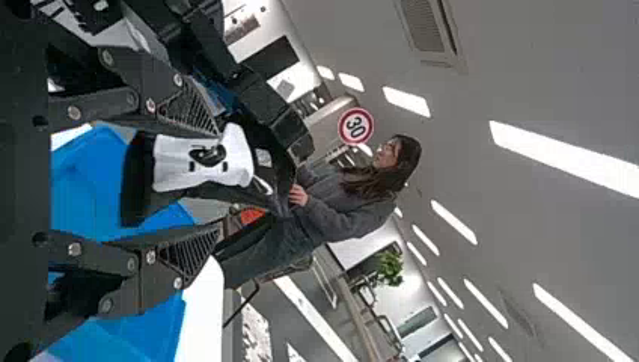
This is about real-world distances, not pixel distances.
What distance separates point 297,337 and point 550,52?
3.18 metres

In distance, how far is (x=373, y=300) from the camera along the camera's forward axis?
733.1cm

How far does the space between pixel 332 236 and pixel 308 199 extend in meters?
0.19

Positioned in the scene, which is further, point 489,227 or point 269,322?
point 489,227

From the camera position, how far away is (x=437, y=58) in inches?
123.86

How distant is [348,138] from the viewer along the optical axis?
12.879 feet

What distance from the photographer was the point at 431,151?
445.1 cm

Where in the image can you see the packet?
(202, 162)

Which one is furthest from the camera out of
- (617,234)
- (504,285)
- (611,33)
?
(504,285)

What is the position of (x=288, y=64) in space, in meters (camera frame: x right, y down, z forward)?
(-0.737, -2.405, 6.792)

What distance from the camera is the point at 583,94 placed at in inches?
78.99

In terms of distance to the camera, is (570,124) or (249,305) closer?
(570,124)

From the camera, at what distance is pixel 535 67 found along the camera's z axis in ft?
7.31

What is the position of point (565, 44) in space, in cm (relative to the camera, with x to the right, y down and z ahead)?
(145.7, -81.5, 195.3)

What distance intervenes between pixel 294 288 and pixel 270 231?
3.01 metres

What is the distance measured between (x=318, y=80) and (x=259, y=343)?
5.77 meters

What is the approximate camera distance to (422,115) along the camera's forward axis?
13.476 feet

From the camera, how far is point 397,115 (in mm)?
4928
